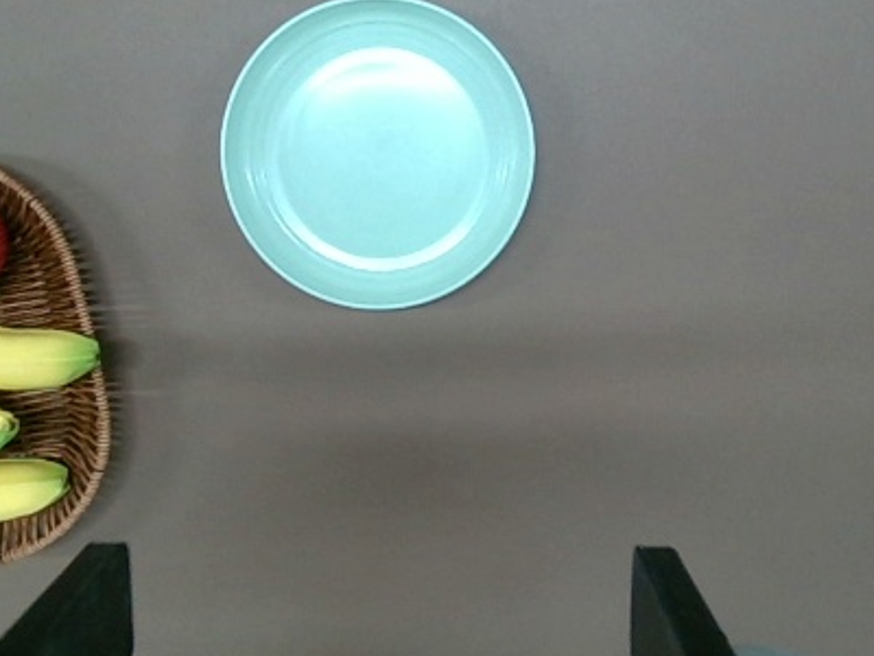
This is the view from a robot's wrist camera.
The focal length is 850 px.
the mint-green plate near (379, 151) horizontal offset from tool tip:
left 3 cm
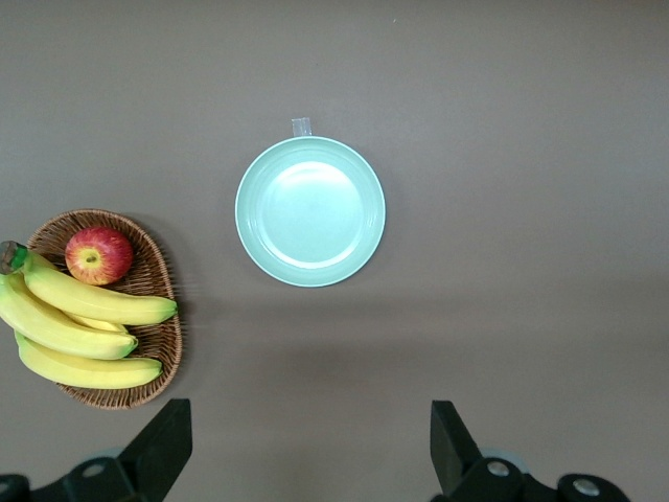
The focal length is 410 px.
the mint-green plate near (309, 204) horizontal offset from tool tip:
left 3 cm
